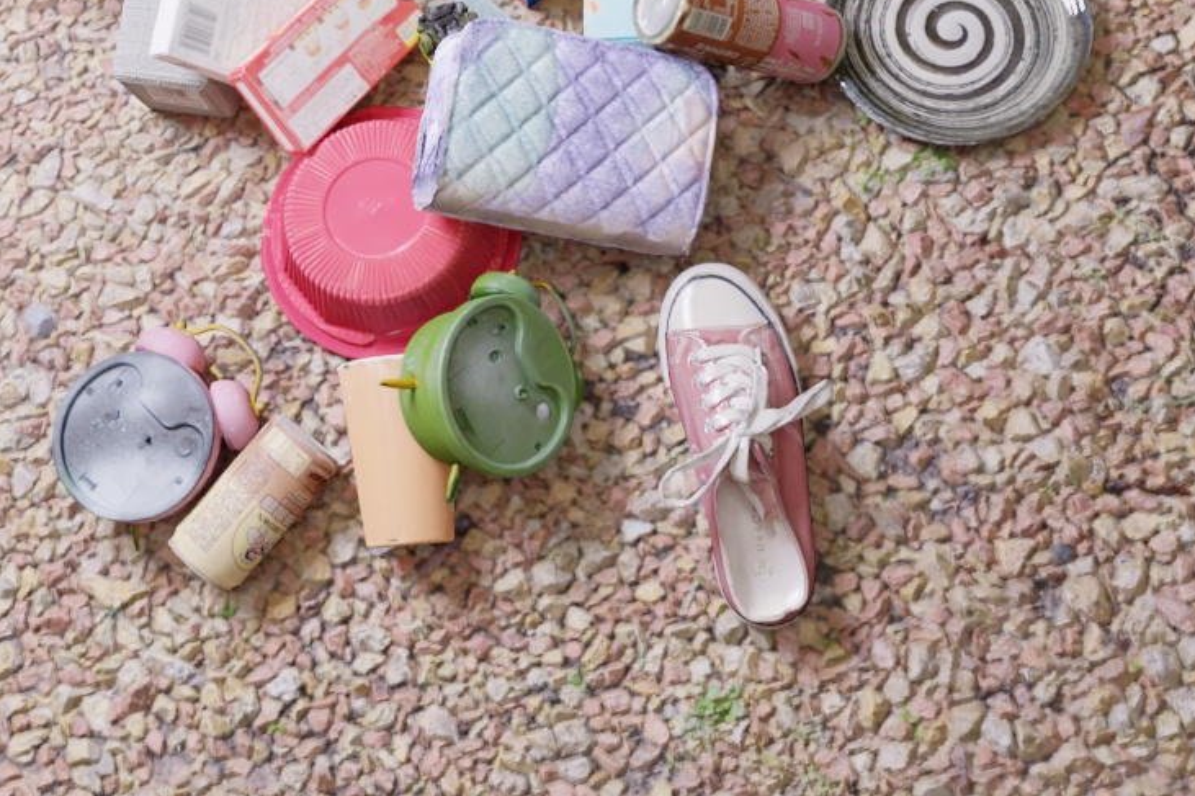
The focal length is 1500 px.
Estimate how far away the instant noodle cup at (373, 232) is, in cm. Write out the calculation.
Endpoints: (261, 257), (419, 127)
Physical size ≈ 14.5 cm
Size in the image = √((419 − 261)² + (257 − 127)²) = 205 px
Distance = focal length × physical size / size in the image = 1500 × 14.5 / 205 = 106.1 cm
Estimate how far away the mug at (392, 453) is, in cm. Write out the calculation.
Endpoints: (383, 356), (413, 546)
Physical size ≈ 12.9 cm
Size in the image = √((413 − 383)² + (546 − 356)²) = 192 px
Distance = focal length × physical size / size in the image = 1500 × 12.9 / 192 = 100.8 cm
